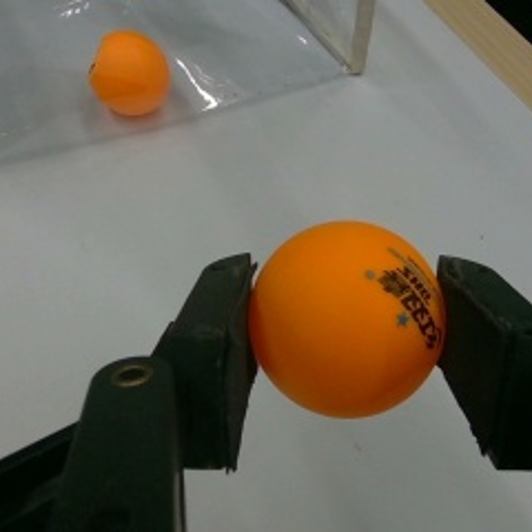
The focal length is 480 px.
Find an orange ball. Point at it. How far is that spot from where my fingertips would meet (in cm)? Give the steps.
Where the fingertips would meet: at (342, 302), depth ≈ 11.2 cm
Orange ball: at (346, 322), depth ≈ 8.1 cm
Ahead = object depth - fingertip depth = 8.1 - 11.2 = -3.1 cm
Right of the fingertips ≈ -0.2 cm
Down from the fingertips ≈ 0.1 cm
Total distance = √(ahead² + right² + down²) = √((-3.1)² + (-0.2)² + 0.1²) = 3.1 cm
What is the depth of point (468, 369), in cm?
8.5
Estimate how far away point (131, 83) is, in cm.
22.9
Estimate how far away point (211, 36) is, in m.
0.30
